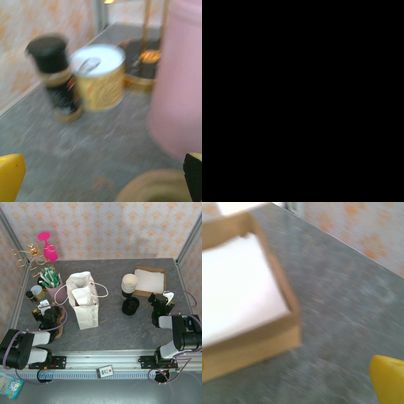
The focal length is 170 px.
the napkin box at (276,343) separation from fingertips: 2.3 inches
